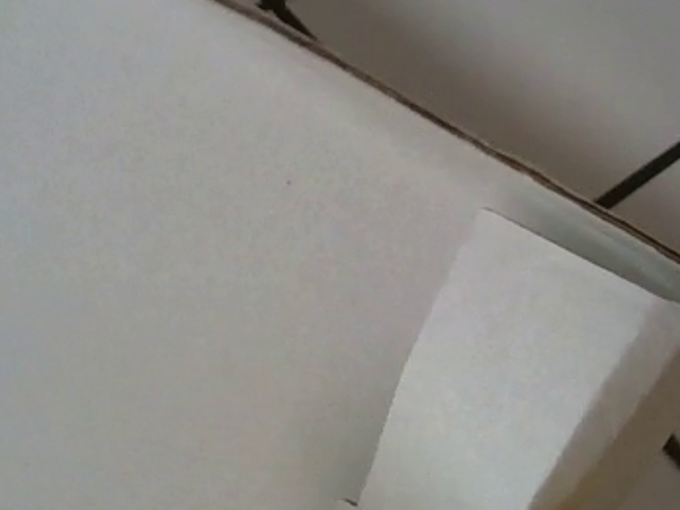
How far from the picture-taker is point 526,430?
0.08 m

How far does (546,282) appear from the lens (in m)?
0.09

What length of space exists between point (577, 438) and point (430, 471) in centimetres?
1.8

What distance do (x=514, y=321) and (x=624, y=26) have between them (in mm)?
141

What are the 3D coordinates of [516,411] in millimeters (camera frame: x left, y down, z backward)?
(-20, 17, -84)

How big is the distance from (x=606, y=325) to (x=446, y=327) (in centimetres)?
1.9

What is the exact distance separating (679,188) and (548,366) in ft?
0.36

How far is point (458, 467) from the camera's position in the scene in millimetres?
87

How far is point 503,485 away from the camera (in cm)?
8.3

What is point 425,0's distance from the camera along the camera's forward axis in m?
0.21

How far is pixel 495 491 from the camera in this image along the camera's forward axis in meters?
0.08

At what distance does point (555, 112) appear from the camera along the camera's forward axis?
0.19 meters

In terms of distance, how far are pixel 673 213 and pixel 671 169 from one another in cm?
1.2

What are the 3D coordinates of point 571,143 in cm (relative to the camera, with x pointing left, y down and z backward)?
(-5.6, -2.7, -18.3)

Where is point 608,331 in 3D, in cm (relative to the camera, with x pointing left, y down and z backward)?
(-2.9, 0.8, -8.1)

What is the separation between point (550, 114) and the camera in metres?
0.19

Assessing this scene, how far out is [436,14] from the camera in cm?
20.5

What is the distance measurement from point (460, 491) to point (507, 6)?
0.503ft
